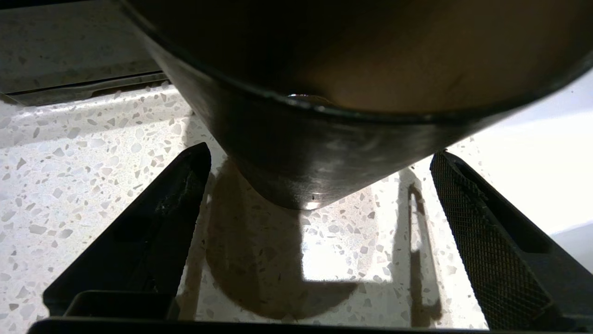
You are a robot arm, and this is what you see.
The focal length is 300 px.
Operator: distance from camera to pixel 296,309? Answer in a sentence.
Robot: Looking through the camera, pixel 296,309 is about 0.126 m away.
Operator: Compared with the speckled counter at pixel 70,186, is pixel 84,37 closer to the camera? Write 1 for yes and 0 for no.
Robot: 1
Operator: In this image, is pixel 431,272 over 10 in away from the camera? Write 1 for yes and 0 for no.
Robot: 0
